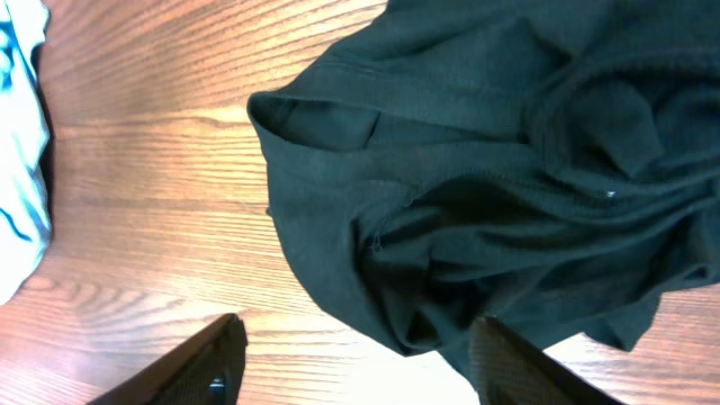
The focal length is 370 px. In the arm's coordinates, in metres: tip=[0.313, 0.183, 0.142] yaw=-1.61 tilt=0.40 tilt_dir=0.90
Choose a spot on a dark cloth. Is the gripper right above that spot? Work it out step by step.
Dark cloth: at (491, 138)
Going straight down, the gripper lands at: (413, 246)
Error right in the picture ≈ 0.030 m
Error up in the picture ≈ 0.048 m
Picture right, in the arm's axes = (cos(yaw), sin(yaw)) = (cos(-1.61), sin(-1.61)) = (-0.039, -0.999)
Picture up, in the arm's axes = (-sin(yaw), cos(yaw)) = (0.999, -0.039)
Move = error right × picture right + error up × picture up = 0.030 × (-0.039, -0.999) + 0.048 × (0.999, -0.039) = (0.047, -0.032) m
New position = tip + move = (0.313, 0.183) + (0.047, -0.032) = (0.360, 0.151) m
Distance to move = √(0.047² + (-0.032)²) = 0.057 m
Lined up (within 0.02 m)? 0.057 ≥ 0.02, so no
